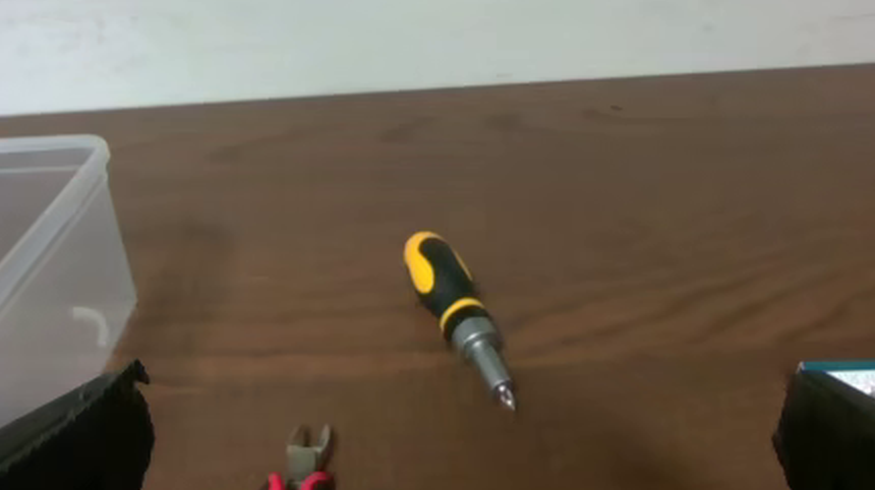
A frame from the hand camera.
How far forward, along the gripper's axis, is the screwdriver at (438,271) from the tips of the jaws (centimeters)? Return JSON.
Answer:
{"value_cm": 22.8}
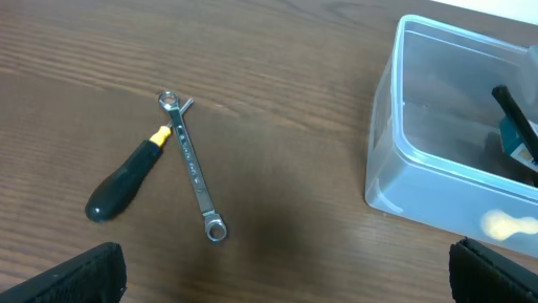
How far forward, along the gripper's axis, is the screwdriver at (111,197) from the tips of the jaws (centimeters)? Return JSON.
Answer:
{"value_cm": 13.9}
